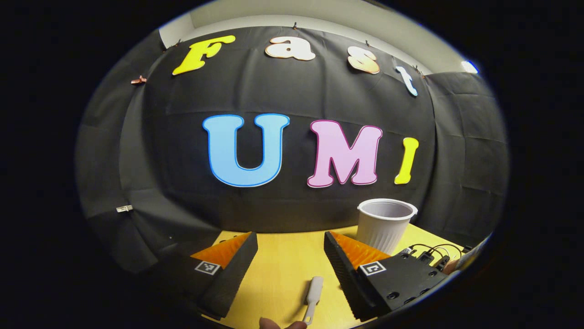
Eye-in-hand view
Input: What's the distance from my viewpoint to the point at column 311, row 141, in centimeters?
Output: I'd say 54.5 centimeters.
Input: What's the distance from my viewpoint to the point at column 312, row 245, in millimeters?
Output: Estimated at 575 millimeters.
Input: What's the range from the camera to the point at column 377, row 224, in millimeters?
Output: 383 millimeters, roughly.
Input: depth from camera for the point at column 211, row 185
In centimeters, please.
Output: I'd estimate 52.9 centimeters.
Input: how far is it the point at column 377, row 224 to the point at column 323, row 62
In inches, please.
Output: Roughly 29.9 inches in a straight line.
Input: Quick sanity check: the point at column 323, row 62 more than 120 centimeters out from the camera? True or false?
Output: false
